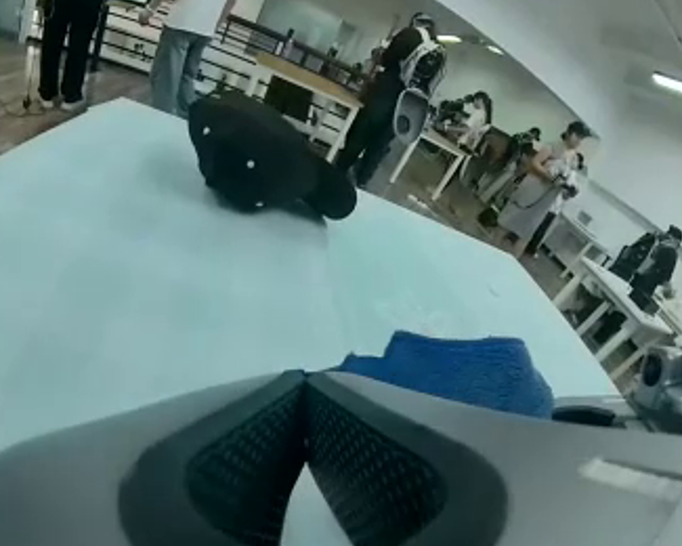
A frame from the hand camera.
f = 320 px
- farther target (the cloth near (458,370), the black cap near (267,160)): the black cap
- 3D distance between the black cap near (267,160) and the cloth near (458,370): 30 centimetres
- camera depth of the surface at (513,34): 300 centimetres
- measured depth of the surface at (47,219): 23 centimetres
